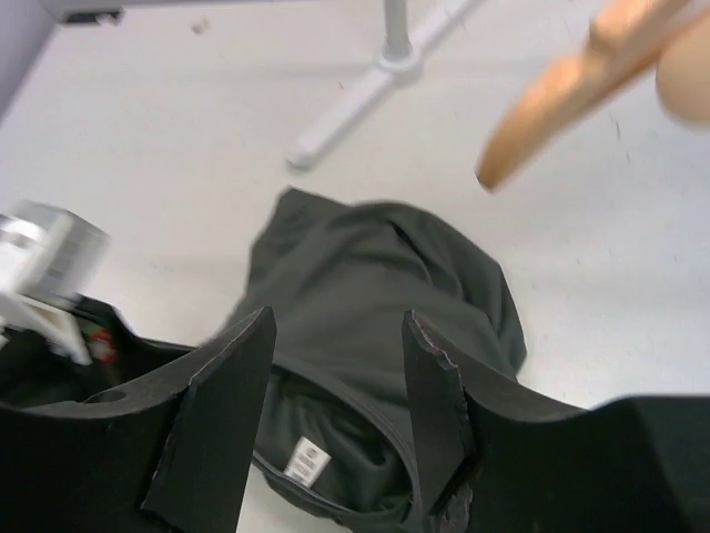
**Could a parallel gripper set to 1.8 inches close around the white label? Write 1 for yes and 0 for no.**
1

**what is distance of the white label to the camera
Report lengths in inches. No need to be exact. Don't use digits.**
Thirteen inches

